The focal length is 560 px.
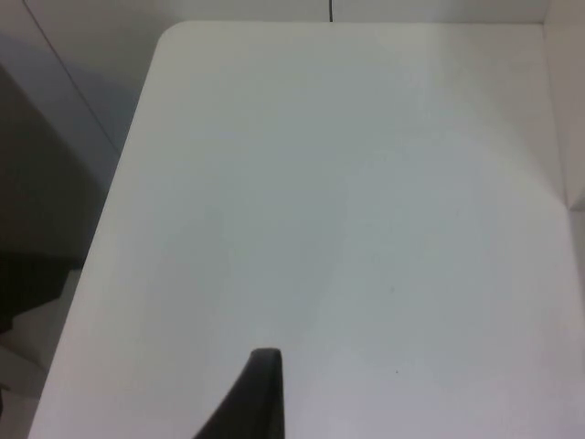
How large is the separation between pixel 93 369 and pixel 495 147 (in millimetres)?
446

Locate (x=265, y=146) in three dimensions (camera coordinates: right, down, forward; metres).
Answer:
(-0.033, -0.090, 0.610)

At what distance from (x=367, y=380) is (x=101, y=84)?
61.4 centimetres

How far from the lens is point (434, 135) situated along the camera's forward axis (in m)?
0.60

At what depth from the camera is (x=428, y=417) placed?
456 mm

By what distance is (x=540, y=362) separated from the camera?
1.545ft

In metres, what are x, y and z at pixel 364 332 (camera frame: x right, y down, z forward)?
(0.060, 0.091, 0.496)

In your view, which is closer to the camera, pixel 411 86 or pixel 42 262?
pixel 411 86

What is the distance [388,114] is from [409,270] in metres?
0.19

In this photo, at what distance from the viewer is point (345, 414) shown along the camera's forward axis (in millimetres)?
462

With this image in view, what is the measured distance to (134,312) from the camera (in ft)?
1.72

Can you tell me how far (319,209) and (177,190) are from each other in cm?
15.2

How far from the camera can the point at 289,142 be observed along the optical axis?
61.0 centimetres

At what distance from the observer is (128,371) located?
1.626ft

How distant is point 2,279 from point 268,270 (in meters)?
1.17

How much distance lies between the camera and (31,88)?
861 millimetres

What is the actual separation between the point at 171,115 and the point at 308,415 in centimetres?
36.9

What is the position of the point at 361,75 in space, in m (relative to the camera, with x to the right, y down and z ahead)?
(0.076, -0.178, 0.650)

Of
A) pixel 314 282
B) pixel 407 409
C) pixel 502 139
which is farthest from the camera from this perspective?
pixel 502 139

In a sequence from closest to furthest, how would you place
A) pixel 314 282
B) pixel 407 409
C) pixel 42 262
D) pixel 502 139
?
pixel 407 409 → pixel 314 282 → pixel 502 139 → pixel 42 262

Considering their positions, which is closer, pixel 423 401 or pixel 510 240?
pixel 423 401

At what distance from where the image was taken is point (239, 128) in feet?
2.05

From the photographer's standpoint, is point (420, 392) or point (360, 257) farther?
point (360, 257)
